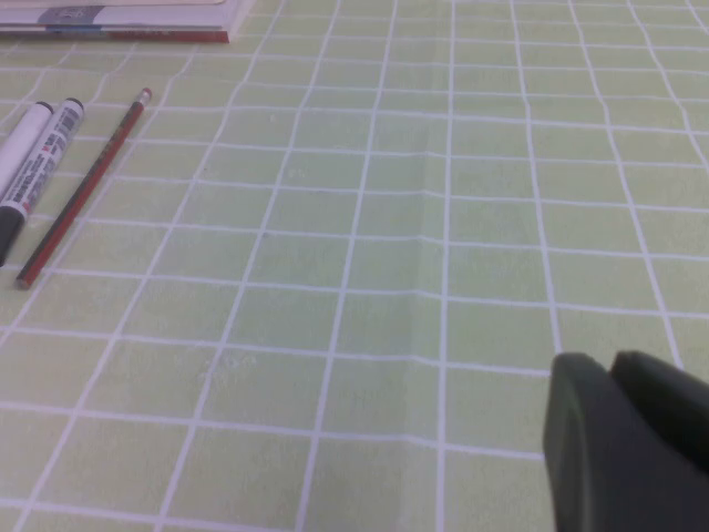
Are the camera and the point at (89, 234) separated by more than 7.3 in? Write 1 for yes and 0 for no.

1

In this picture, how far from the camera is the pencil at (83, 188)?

Approx. 14.6 in.

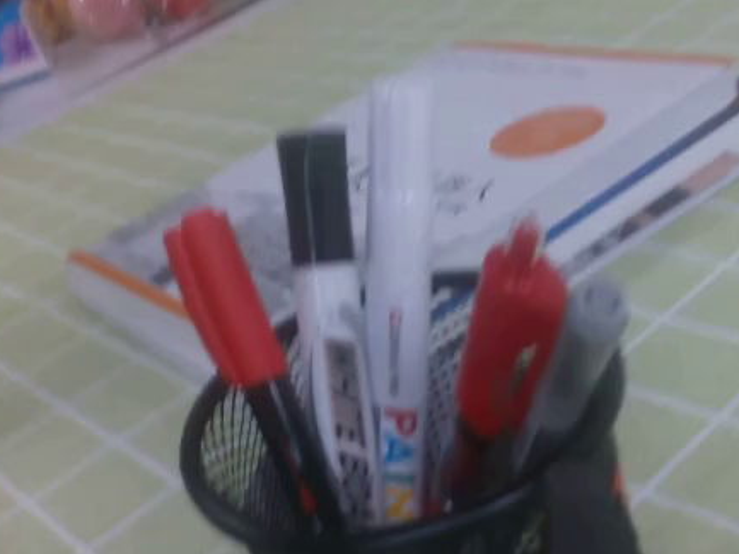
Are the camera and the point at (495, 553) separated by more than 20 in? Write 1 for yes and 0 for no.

0

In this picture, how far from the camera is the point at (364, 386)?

Approx. 9.1 in.

